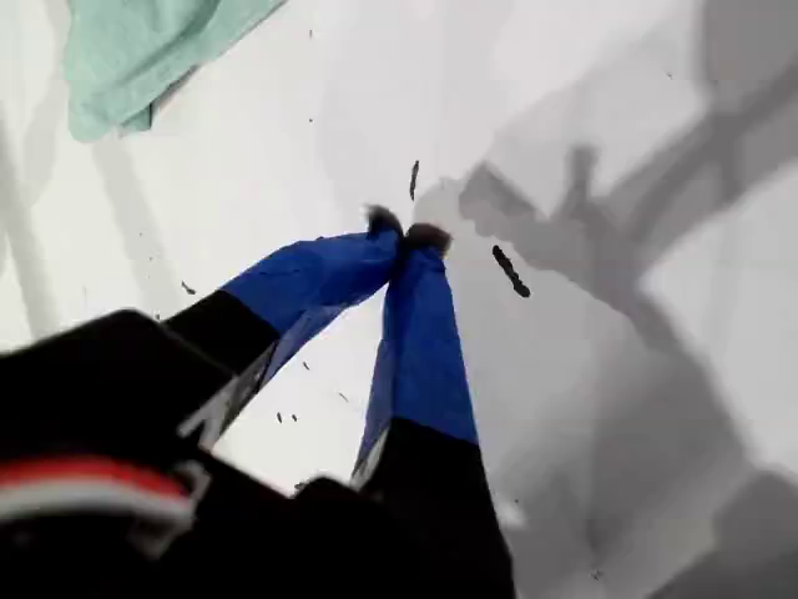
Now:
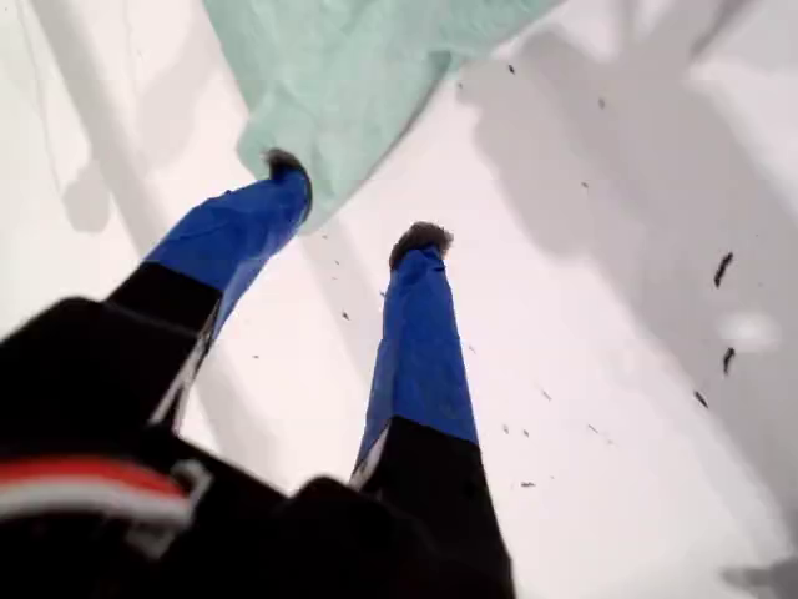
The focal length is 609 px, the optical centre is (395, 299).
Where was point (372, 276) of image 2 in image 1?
[167, 268]
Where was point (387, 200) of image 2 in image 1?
[172, 185]
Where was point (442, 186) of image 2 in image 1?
[209, 161]
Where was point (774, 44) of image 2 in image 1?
out of view
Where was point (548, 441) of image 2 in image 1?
[306, 423]
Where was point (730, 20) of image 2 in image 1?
out of view
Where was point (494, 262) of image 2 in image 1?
[252, 232]
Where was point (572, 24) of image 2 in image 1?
out of view
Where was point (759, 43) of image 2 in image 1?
out of view
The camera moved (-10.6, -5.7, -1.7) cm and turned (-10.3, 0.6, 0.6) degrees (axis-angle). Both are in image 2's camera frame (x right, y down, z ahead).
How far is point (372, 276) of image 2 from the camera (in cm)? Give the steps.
Same point in image 1: (167, 268)
Lens distortion: small
Without the rotation = (167, 268) rotated by (10.3, -0.6, -0.6) degrees = (153, 158)
Disparity in x = 153 - 372 = -219 px
Pixels from centre = 153 - 395 = -242 px
Depth = (focal length × move right - pixels from centre × move ahead) / disparity = (609 × (-10.6) - (-242) × (-1.7)) / (-219) = (-6455.4 - 411.4) / (-219) = -6866.8 / (-219) = 31.4 cm
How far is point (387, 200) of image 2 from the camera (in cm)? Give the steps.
Same point in image 1: (172, 185)
Lens distortion: small
Without the rotation = (172, 185) rotated by (10.3, -0.6, -0.6) degrees = (151, 68)
Disparity in x = 151 - 387 = -236 px
Pixels from centre = 151 - 395 = -244 px
Depth = (focal length × move right - pixels from centre × move ahead) / disparity = (609 × (-10.6) - (-244) × (-1.7)) / (-236) = (-6455.4 - 414.8) / (-236) = -6870.2 / (-236) = 29.1 cm
